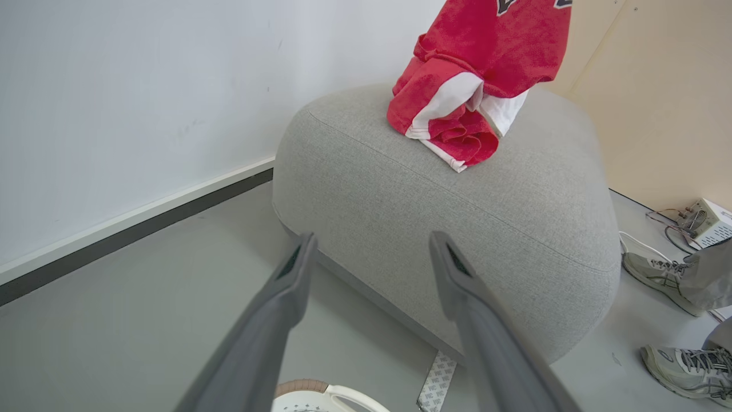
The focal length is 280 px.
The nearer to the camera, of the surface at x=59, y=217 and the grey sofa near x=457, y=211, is the grey sofa near x=457, y=211.
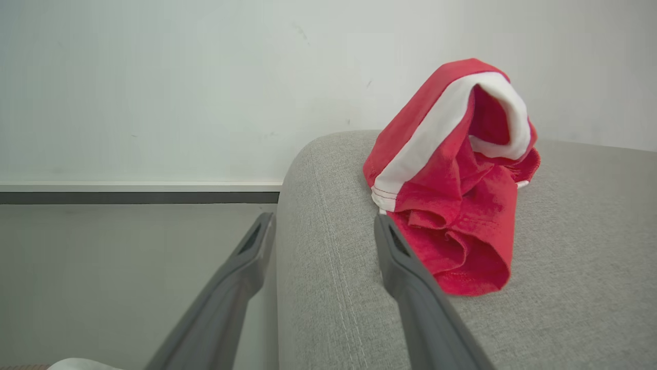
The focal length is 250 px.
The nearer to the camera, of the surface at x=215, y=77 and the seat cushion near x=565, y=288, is the seat cushion near x=565, y=288.
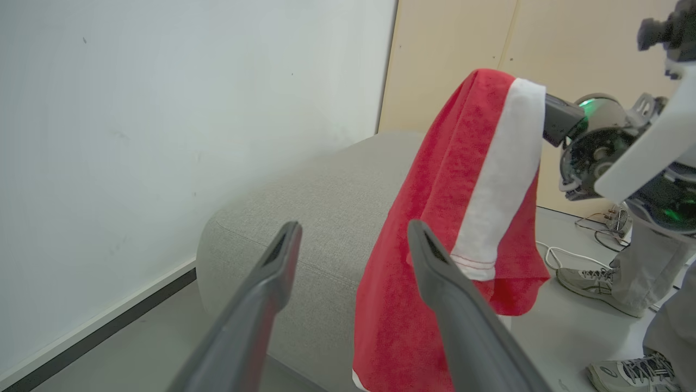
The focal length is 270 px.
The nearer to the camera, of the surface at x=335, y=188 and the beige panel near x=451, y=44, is the surface at x=335, y=188.
